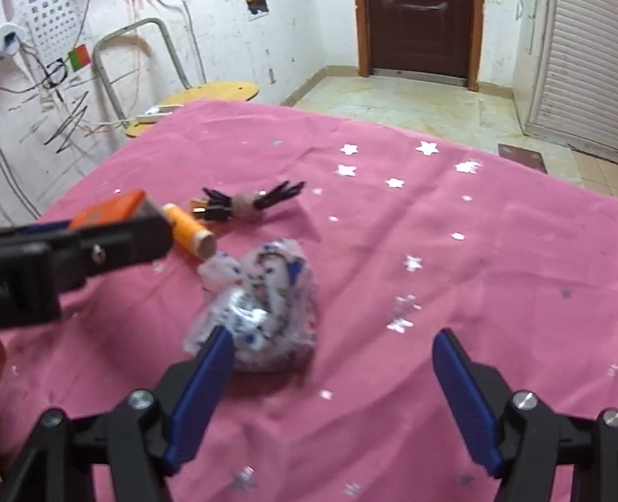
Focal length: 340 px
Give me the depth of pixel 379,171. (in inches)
9.0
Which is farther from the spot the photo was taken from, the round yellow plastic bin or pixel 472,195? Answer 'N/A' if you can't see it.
N/A
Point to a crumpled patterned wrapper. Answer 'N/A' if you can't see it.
264,314
